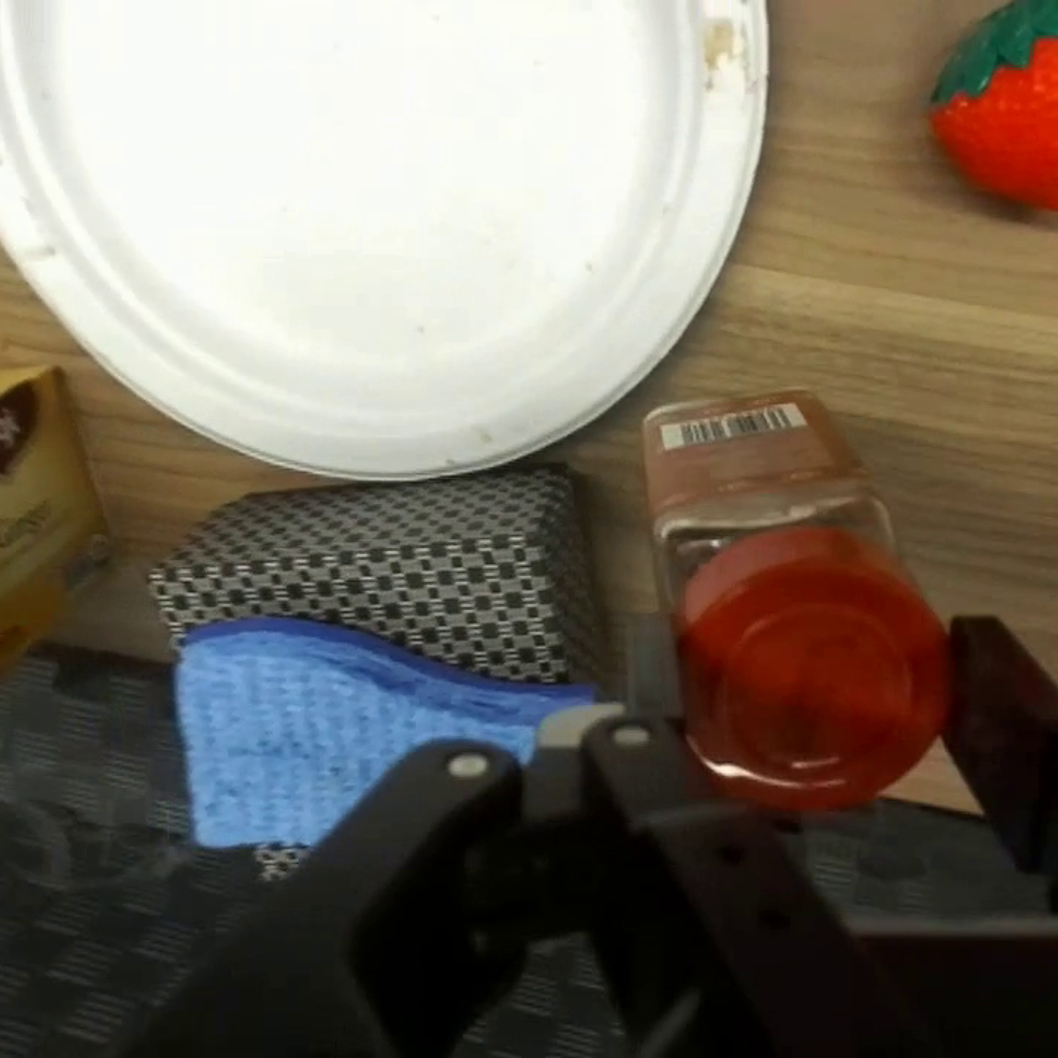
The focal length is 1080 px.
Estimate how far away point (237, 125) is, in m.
0.299
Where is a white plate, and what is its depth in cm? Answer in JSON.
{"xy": [363, 210], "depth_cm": 30.5}
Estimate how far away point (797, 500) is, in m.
0.183
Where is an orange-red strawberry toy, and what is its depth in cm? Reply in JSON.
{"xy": [1036, 85], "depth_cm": 23.7}
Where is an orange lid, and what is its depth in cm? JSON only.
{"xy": [814, 641], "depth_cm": 15.6}
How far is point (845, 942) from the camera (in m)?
0.085
